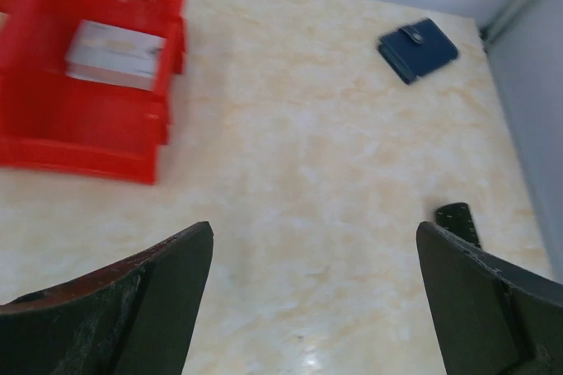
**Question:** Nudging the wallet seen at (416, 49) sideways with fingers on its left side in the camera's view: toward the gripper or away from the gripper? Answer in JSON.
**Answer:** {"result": "away from the gripper"}

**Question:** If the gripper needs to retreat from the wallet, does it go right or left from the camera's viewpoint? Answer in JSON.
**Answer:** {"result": "left"}

